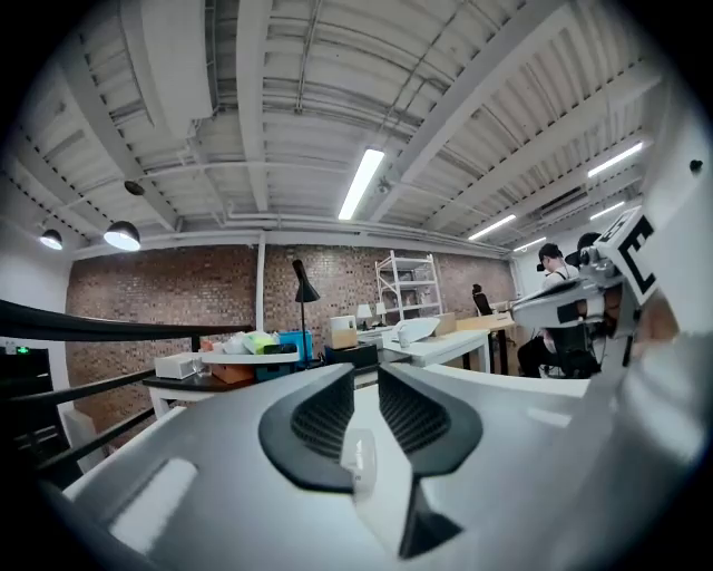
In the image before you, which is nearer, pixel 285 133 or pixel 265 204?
pixel 285 133

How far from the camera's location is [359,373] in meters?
0.635

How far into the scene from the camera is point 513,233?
410.4cm

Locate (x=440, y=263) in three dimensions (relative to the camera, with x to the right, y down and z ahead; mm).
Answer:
(2104, -476, 4133)

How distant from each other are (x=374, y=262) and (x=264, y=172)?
246.4cm

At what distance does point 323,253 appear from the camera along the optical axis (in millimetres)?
3083

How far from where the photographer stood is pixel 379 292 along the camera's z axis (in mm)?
3211

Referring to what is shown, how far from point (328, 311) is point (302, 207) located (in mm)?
1931

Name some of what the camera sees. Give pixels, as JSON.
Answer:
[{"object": "remote", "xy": [359, 462]}]

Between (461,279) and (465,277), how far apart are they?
0.617 ft

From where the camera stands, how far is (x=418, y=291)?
11.242ft

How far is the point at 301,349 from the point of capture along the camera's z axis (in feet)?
2.876

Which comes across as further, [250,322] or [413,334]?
[250,322]

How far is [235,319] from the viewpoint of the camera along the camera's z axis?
7.594 feet

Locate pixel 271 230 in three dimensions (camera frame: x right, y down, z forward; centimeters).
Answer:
(-163.0, -95.4, 283.2)

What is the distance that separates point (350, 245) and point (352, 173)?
155.4 centimetres

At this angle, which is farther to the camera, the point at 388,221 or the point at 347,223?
the point at 388,221

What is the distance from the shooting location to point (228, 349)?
59.1 centimetres
